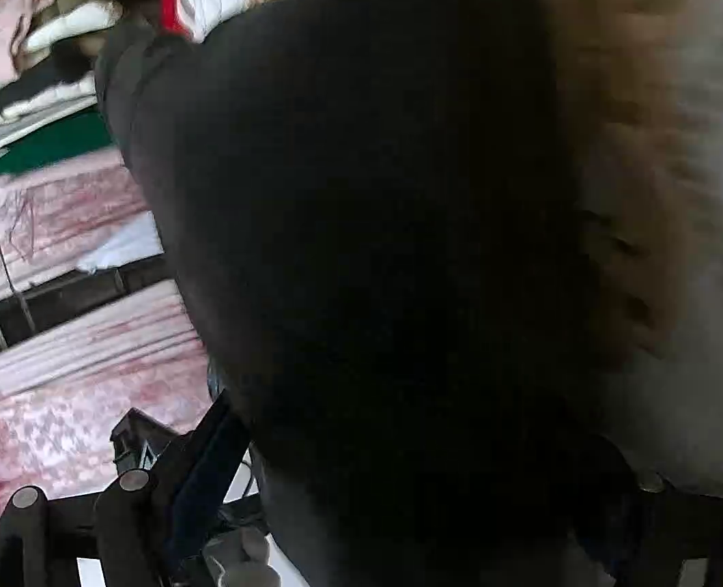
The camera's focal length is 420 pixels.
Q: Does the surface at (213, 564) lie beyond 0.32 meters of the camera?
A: No
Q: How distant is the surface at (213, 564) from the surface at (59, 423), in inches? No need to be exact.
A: Around 97 inches
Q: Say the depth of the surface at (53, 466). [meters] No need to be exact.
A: Around 1.92 meters
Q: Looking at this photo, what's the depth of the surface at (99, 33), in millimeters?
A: Around 1054 millimeters
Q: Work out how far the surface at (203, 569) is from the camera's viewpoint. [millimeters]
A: Around 225 millimeters
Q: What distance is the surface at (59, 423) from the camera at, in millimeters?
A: Around 1902 millimeters
